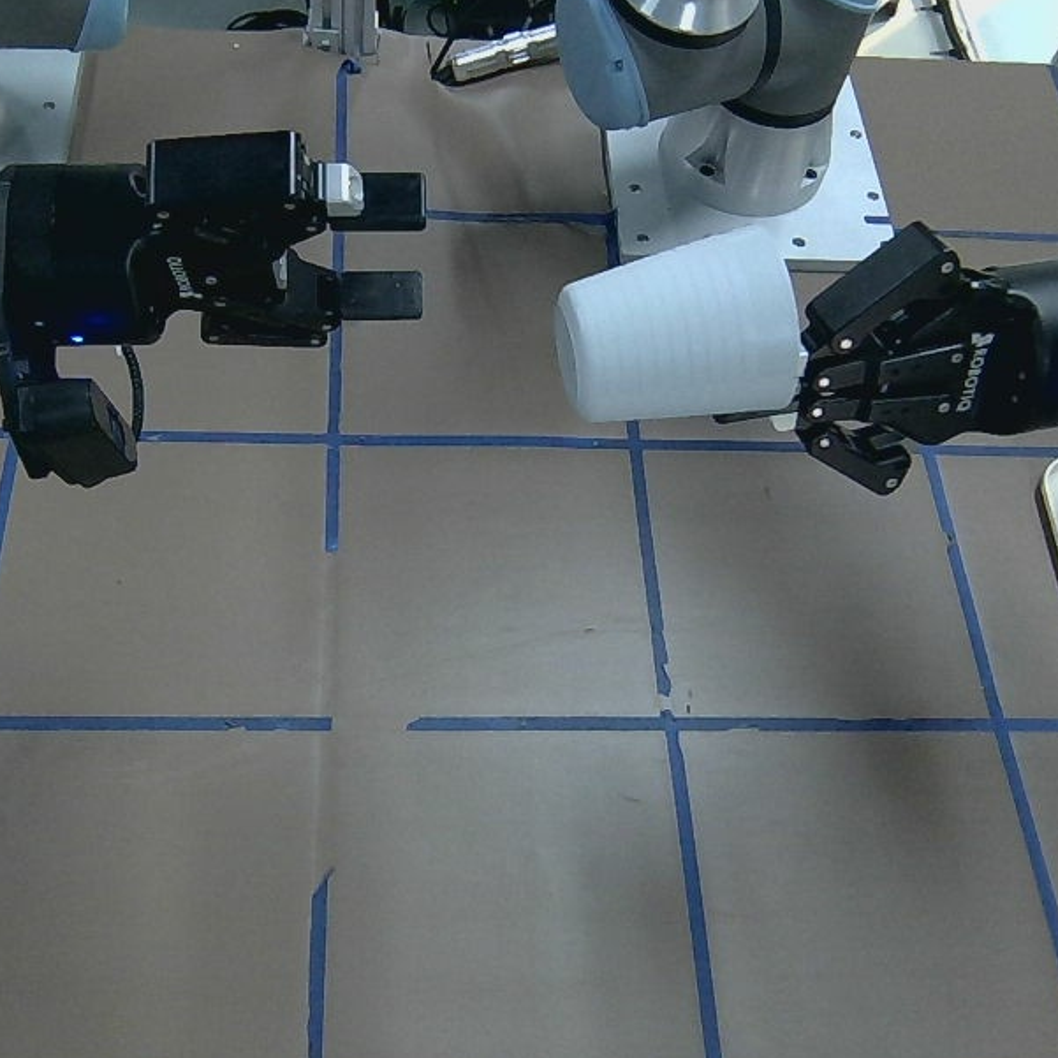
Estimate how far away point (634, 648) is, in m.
0.893
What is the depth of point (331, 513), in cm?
94.0
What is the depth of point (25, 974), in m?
0.764
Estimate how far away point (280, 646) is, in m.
0.880
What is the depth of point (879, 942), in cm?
79.7
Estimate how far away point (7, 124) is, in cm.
109.0
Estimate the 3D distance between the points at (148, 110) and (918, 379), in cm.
84.2
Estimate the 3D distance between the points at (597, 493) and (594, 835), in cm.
26.8
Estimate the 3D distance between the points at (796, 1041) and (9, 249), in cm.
64.7
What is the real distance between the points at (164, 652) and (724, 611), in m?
0.409
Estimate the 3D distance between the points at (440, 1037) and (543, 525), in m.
0.378
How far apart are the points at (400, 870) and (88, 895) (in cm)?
20.1
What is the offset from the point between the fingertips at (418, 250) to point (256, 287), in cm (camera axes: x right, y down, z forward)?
-7.0, 1.5, 0.6
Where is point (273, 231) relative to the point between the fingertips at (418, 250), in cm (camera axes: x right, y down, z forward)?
-5.6, 0.4, -4.9
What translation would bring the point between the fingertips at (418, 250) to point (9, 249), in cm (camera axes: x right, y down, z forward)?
-16.1, 0.9, -3.9
